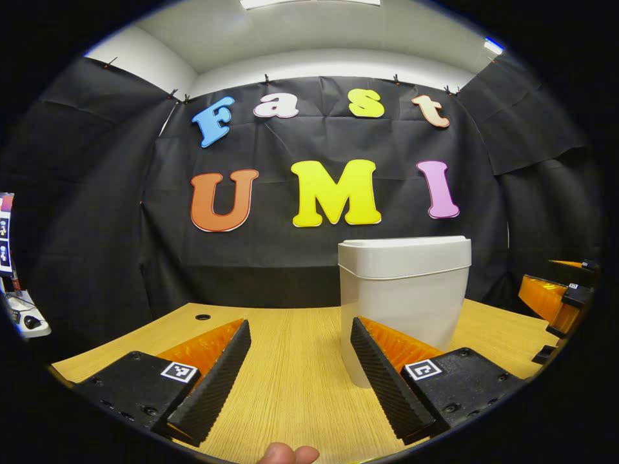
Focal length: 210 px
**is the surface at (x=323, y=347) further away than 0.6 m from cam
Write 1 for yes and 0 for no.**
0

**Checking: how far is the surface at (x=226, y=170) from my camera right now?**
roughly 0.775 m

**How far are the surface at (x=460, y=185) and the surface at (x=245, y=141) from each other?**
roughly 0.979 m

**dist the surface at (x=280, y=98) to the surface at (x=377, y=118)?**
roughly 0.483 m

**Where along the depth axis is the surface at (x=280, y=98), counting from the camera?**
roughly 0.809 m

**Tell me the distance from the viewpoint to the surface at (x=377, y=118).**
roughly 0.807 m

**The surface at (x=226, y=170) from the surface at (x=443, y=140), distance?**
roughly 1.024 m

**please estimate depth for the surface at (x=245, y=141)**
roughly 0.788 m

